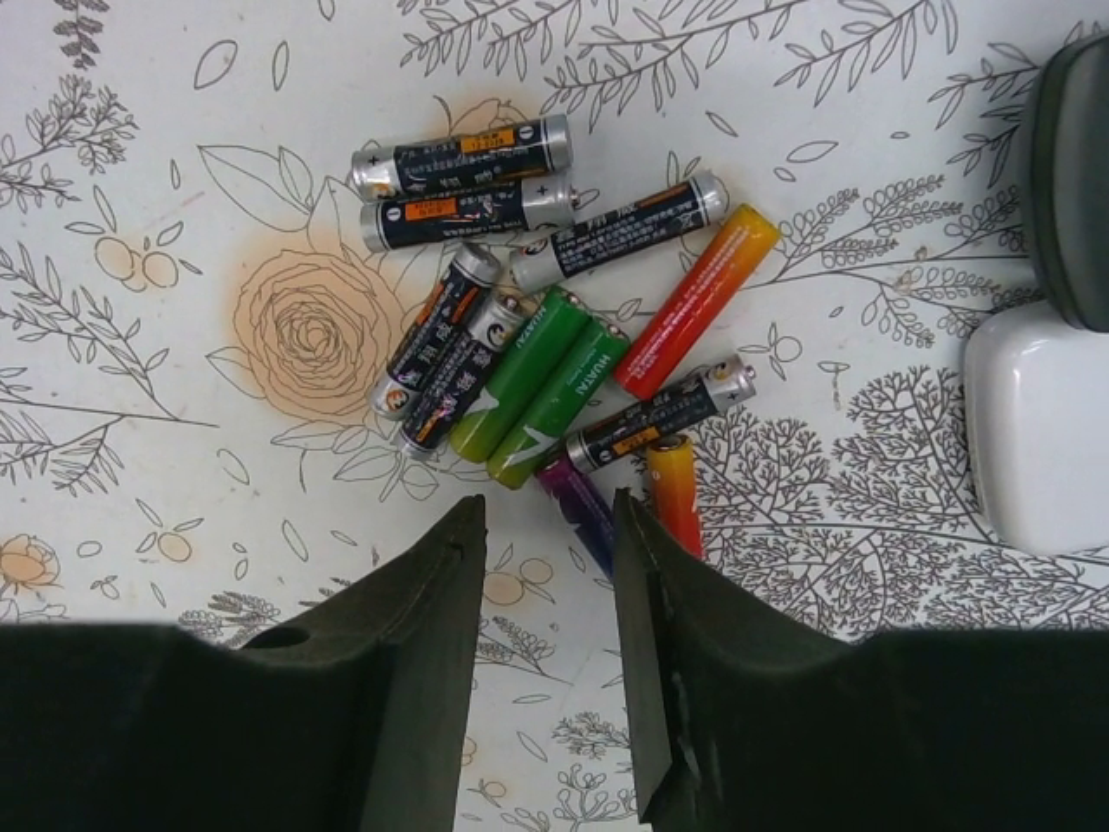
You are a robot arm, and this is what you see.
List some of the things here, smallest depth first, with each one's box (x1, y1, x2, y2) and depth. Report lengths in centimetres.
1. dark green case: [1019, 35, 1109, 333], 10.6 cm
2. black battery: [352, 114, 572, 199], 12.5 cm
3. black battery: [509, 170, 728, 293], 12.7 cm
4. red orange battery: [613, 205, 780, 399], 12.8 cm
5. white plastic case: [965, 302, 1109, 556], 12.8 cm
6. black battery: [360, 173, 575, 251], 12.9 cm
7. black battery: [371, 244, 501, 421], 13.6 cm
8. green battery: [451, 288, 591, 463], 14.0 cm
9. black battery: [565, 355, 756, 473], 14.1 cm
10. black battery: [397, 296, 525, 459], 14.3 cm
11. green battery: [487, 319, 631, 489], 14.4 cm
12. red orange battery: [646, 433, 705, 560], 14.8 cm
13. purple battery: [535, 454, 615, 579], 15.5 cm

